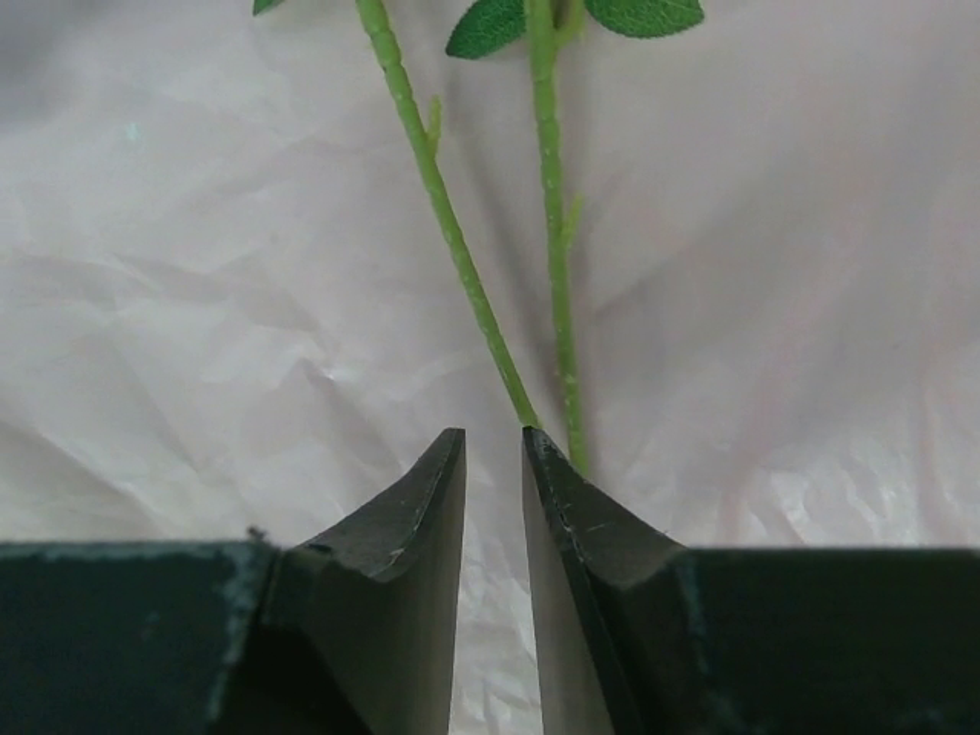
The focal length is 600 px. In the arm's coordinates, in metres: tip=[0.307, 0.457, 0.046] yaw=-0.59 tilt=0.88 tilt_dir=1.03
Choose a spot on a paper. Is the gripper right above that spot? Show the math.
Paper: pixel (239, 337)
Spot straight below the gripper: (496, 419)
Error right in the picture: about -0.076 m
Error up in the picture: about 0.024 m
Picture right, in the arm's axes = (cos(yaw), sin(yaw)) = (cos(-0.59), sin(-0.59)) = (0.831, -0.556)
Picture up, in the arm's axes = (-sin(yaw), cos(yaw)) = (0.556, 0.831)
Move = error right * picture right + error up * picture up = -0.076 * (0.831, -0.556) + 0.024 * (0.556, 0.831) = (-0.050, 0.062) m
Goal = tip + move = (0.307, 0.457) + (-0.050, 0.062) = (0.257, 0.519) m
Length of the move = sqrt((-0.050)^2 + 0.062^2) = 0.080 m
Lined up (within 0.02 m)? 0.080 >= 0.02, so no
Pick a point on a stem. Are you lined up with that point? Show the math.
Stem: pixel (426, 153)
Spot straight below the gripper: (496, 419)
Error right in the picture: about -0.019 m
Error up in the picture: about 0.075 m
Picture right, in the arm's axes = (cos(yaw), sin(yaw)) = (cos(-0.59), sin(-0.59)) = (0.831, -0.556)
Picture up, in the arm's axes = (-sin(yaw), cos(yaw)) = (0.556, 0.831)
Move = error right * picture right + error up * picture up = -0.019 * (0.831, -0.556) + 0.075 * (0.556, 0.831) = (0.026, 0.073) m
Goal = tip + move = (0.307, 0.457) + (0.026, 0.073) = (0.333, 0.530) m
Length of the move = sqrt(0.026^2 + 0.073^2) = 0.077 m
Lined up (within 0.02 m)? 0.077 >= 0.02, so no
